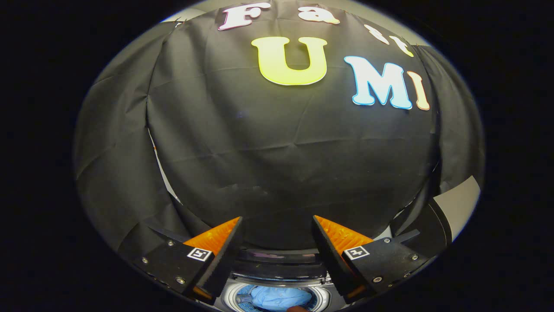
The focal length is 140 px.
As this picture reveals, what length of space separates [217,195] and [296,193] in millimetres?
375

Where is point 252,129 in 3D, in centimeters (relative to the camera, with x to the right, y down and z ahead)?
(-11.5, -14.6, 53.6)

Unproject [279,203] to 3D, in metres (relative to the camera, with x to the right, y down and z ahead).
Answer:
(-0.010, 0.239, 0.675)

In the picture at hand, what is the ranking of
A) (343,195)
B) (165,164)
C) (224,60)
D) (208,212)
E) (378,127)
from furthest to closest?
(343,195) > (208,212) > (378,127) > (165,164) > (224,60)

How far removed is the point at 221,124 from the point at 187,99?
0.648 ft

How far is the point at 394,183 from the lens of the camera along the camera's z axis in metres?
0.63

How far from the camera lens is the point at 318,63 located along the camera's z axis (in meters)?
0.45

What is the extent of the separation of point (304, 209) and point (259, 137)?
0.48 metres

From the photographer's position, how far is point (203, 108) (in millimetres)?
455

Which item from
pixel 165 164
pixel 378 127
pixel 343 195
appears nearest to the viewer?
pixel 165 164

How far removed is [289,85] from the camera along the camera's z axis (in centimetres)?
49.3

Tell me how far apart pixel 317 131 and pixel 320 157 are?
133 mm

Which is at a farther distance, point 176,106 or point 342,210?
point 342,210

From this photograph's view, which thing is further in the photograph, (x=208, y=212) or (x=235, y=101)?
(x=208, y=212)

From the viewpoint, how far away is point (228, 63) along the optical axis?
41.1 cm

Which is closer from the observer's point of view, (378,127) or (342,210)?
(378,127)

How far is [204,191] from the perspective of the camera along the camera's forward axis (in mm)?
561

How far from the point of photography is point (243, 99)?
19.25 inches

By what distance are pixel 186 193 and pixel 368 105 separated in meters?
0.95

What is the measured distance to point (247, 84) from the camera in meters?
0.47

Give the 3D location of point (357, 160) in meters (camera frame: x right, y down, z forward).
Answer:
(0.363, -0.009, 0.609)

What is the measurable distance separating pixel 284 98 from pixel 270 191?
0.47 metres

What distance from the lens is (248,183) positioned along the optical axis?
24.06 inches
